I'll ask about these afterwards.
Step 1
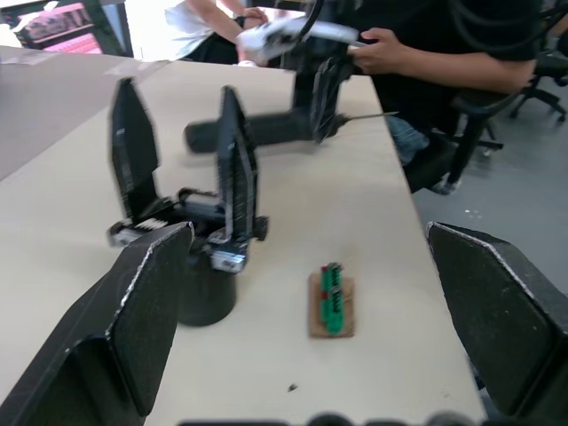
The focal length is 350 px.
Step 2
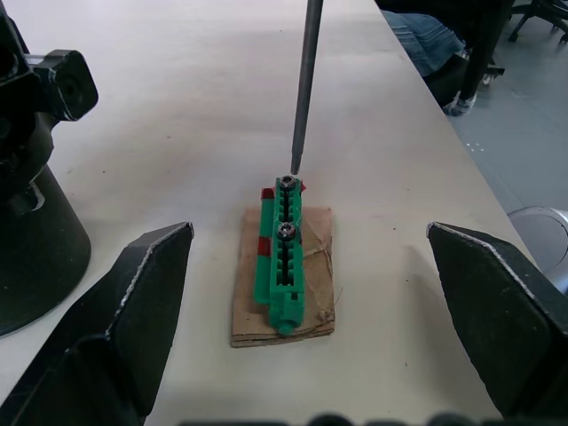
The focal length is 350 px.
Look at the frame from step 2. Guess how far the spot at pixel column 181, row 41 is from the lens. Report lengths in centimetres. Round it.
25 centimetres.
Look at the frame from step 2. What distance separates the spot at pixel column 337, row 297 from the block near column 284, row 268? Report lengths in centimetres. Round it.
2 centimetres.
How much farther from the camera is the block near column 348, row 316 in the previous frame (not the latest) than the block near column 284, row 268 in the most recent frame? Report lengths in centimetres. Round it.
13 centimetres.
